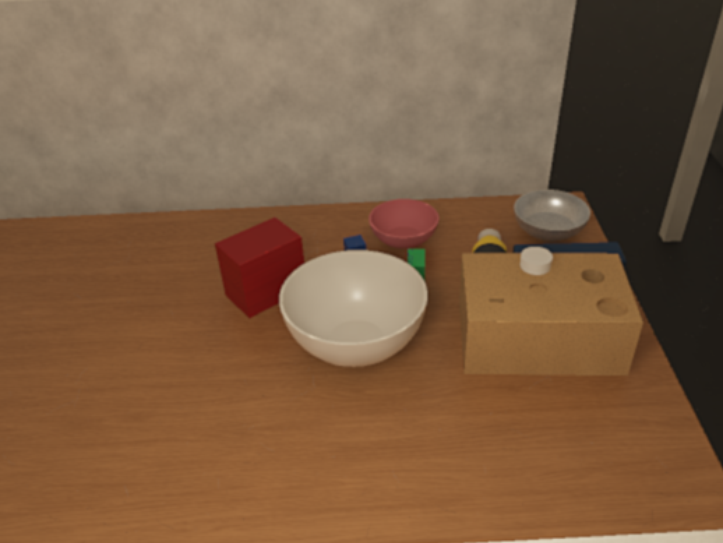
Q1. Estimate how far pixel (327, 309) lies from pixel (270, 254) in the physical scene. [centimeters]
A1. 9.4 cm

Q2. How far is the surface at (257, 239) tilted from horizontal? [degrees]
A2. 0°

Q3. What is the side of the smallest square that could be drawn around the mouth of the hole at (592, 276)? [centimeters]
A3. 2.5 cm

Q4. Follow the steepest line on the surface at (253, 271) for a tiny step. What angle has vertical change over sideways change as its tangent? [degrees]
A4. 90°

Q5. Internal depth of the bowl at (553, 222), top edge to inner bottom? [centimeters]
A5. 2.7 cm

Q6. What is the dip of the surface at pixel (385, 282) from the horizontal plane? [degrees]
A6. 65°

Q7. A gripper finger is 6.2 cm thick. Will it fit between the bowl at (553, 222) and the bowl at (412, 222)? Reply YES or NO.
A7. YES

